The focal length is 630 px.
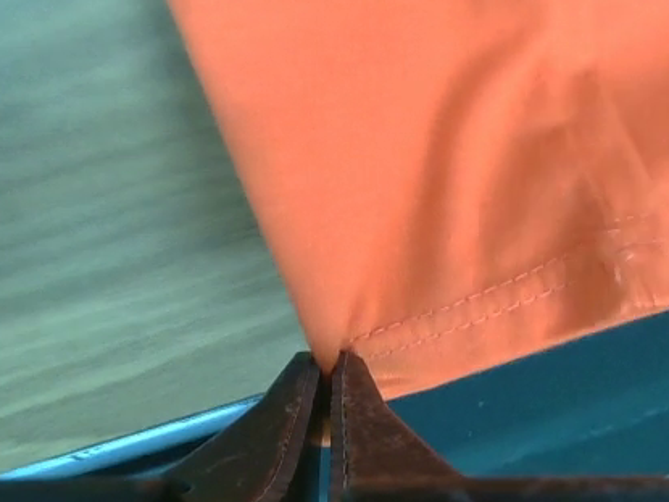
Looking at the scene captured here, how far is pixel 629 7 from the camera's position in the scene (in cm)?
14.9

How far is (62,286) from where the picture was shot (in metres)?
0.163

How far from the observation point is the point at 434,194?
0.489ft

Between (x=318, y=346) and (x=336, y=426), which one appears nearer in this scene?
(x=336, y=426)

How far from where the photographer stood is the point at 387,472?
3.08 inches

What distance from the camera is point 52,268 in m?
0.160

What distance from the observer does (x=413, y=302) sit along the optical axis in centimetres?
15.1

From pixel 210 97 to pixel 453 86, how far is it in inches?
2.13

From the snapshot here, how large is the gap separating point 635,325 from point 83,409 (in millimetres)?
195

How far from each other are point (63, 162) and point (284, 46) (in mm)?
56

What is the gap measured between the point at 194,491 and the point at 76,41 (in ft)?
0.327

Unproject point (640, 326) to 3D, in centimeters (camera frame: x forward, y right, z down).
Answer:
(23.3, 11.6, 2.9)

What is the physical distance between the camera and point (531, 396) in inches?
9.51

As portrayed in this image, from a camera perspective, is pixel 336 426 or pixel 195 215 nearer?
pixel 336 426

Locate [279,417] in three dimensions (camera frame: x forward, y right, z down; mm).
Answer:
(101, -9, 27)

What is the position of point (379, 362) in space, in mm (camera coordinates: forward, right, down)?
(148, 11, 26)

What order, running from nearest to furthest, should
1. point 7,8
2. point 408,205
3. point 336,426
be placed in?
point 336,426, point 7,8, point 408,205

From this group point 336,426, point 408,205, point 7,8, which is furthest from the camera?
point 408,205

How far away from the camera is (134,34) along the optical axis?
0.134 metres

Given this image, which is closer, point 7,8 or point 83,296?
point 7,8

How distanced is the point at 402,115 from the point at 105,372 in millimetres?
112

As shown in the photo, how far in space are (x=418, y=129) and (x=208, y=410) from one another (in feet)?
0.374

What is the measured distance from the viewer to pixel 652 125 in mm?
158
